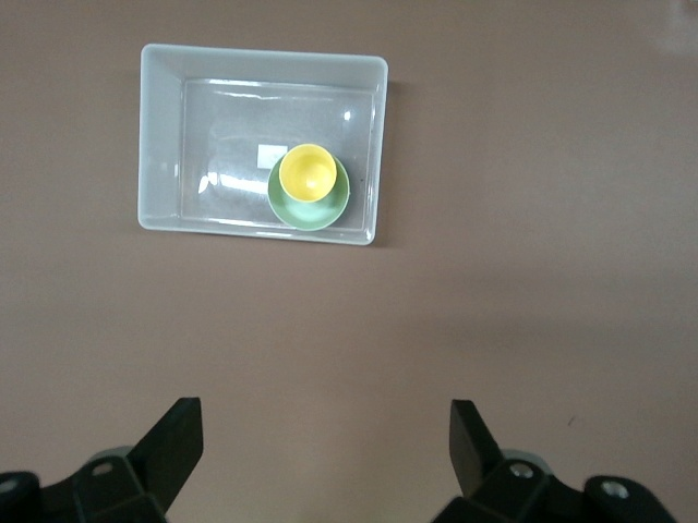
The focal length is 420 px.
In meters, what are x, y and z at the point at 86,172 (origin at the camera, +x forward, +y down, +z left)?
(0.661, -0.148, 0.419)

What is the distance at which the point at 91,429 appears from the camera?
0.71m

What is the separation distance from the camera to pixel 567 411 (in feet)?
2.22

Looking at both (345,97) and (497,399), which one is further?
(497,399)

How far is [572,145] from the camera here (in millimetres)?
634

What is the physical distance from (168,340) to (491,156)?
1.928 ft

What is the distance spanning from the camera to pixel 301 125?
25.32 inches

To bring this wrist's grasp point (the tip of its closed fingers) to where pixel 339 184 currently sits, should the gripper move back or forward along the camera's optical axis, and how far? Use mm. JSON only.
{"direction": "forward", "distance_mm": 446}

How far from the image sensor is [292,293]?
672mm

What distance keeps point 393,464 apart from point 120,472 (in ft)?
2.19

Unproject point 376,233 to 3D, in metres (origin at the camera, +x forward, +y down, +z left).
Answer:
(0.659, -0.051, -0.038)

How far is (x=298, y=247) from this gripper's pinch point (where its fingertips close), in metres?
0.51

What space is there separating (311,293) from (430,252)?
197 mm

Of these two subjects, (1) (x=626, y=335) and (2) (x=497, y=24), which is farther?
(1) (x=626, y=335)

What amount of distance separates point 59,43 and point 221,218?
1.188ft

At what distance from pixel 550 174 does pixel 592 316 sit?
0.763 feet

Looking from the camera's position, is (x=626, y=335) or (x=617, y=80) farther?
(x=626, y=335)

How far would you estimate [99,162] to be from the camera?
2.160ft

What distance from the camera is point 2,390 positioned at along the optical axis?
0.70 metres

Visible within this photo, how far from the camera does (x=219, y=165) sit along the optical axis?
653mm

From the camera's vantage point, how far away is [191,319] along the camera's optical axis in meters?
0.68

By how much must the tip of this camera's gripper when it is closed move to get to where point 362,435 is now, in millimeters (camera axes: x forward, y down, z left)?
(528, 216, -27)

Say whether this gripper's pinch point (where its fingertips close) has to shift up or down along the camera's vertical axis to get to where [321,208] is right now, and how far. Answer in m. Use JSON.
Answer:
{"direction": "up", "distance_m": 0.145}

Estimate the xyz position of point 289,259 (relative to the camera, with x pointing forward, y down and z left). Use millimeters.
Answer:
(667, -10, 99)

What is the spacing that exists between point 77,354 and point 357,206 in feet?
1.71
